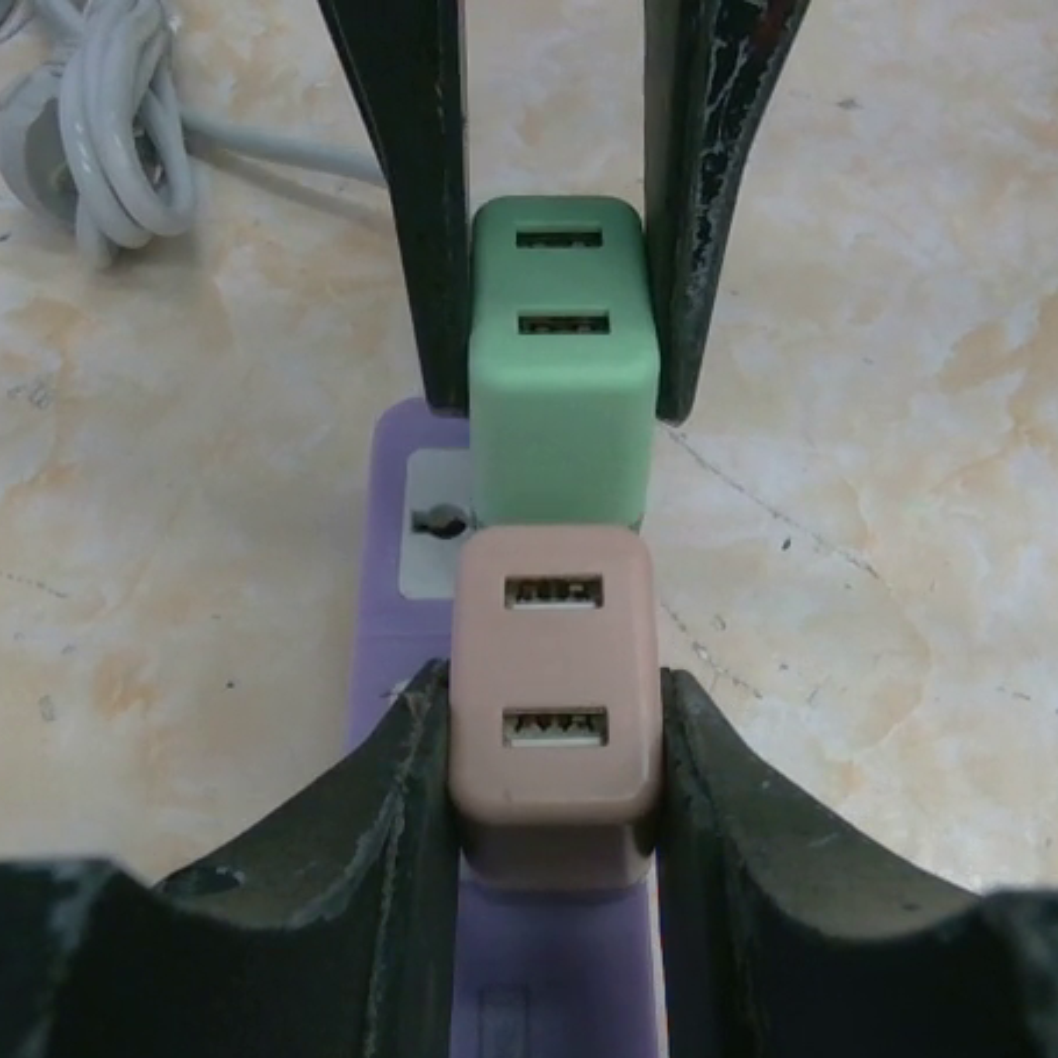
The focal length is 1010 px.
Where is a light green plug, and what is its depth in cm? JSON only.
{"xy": [561, 331], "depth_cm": 13.7}
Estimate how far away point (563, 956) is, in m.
0.141
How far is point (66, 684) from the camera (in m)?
0.203
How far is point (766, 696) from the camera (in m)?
0.202
